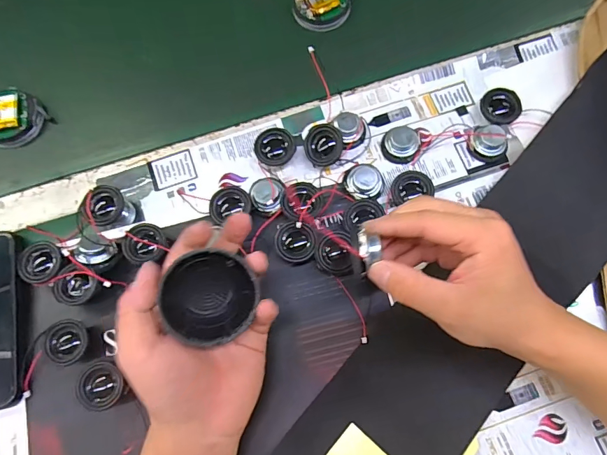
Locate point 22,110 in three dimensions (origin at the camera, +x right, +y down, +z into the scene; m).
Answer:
(-0.274, -0.114, 0.425)

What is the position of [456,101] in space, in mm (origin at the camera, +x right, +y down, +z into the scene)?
(148, -120, 396)

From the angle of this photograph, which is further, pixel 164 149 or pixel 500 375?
pixel 164 149

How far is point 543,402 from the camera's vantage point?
1.011 ft

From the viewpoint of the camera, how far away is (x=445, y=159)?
0.377 metres

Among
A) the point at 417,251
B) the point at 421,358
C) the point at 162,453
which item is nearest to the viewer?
the point at 162,453

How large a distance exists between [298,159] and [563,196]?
229 millimetres

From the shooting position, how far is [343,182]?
37.0 centimetres

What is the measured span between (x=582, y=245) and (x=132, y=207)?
398 millimetres

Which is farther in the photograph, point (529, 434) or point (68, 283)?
point (68, 283)

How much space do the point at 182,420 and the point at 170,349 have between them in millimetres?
44

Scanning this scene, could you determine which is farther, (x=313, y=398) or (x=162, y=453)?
(x=313, y=398)

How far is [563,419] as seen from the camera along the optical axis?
0.303 meters

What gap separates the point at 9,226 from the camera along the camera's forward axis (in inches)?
15.52

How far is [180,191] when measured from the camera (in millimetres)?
388

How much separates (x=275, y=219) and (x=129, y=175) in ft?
0.491

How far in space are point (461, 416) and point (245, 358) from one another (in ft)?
0.576

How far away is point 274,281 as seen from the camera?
1.138 ft

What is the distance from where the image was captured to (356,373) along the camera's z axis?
326 millimetres

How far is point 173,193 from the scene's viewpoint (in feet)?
1.274

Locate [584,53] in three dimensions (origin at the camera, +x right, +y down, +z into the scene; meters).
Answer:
(0.260, -0.161, 0.377)

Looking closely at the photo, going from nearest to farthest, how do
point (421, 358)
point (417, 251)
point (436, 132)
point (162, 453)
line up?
point (162, 453) < point (417, 251) < point (421, 358) < point (436, 132)

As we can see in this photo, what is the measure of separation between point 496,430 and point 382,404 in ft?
0.293
